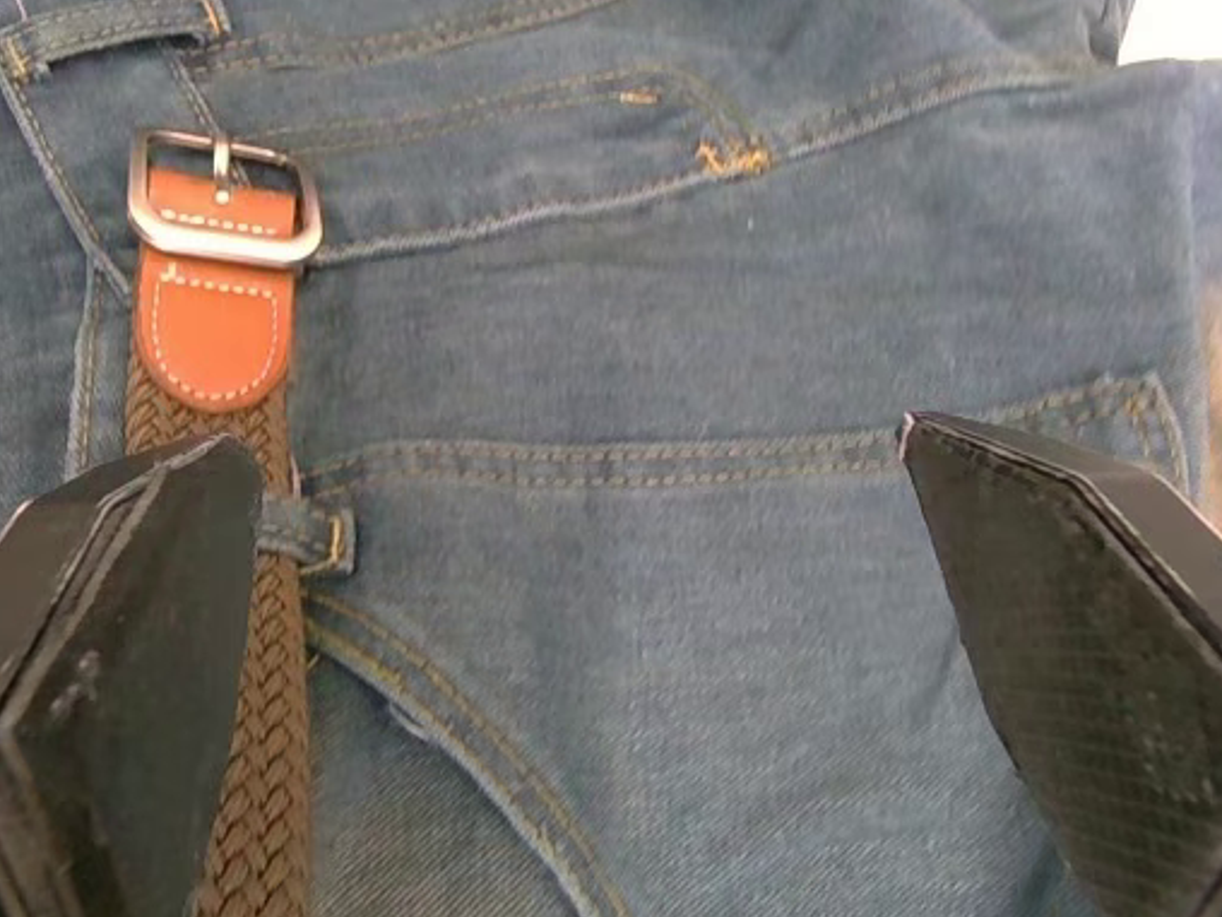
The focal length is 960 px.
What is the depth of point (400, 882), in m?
0.159
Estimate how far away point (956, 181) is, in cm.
24.9
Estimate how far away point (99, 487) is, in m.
0.075
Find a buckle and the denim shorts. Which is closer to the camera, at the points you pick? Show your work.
Buckle: pixel (184, 239), depth ≈ 19.2 cm
Denim shorts: pixel (727, 143), depth ≈ 24.8 cm
Compare the depths: 19.2 < 24.8
Answer: buckle
